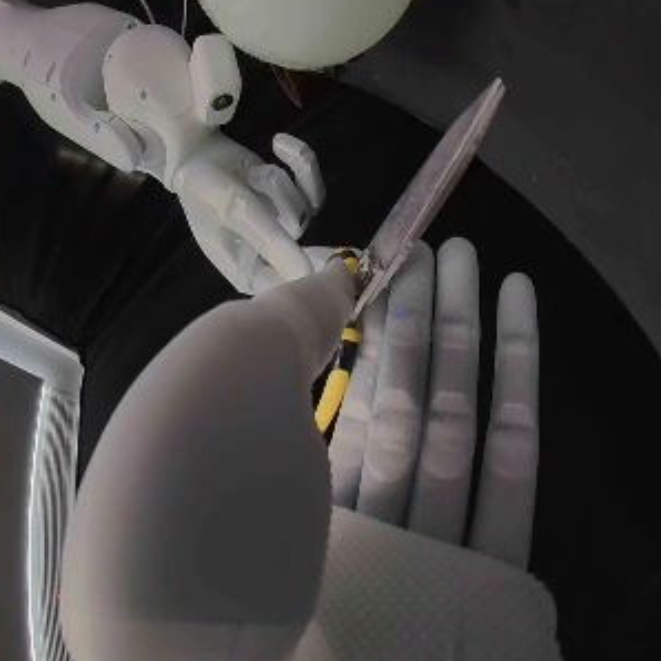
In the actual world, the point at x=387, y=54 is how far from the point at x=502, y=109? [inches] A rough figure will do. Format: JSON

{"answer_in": 7}

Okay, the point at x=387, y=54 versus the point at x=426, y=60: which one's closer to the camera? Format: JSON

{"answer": "point at x=426, y=60"}

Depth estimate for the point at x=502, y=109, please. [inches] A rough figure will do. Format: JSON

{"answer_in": 8}

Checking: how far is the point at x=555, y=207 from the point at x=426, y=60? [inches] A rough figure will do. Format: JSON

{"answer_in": 7}

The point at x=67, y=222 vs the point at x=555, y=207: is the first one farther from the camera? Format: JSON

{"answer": true}

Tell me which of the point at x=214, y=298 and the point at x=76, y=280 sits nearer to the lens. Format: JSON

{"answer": "point at x=214, y=298"}

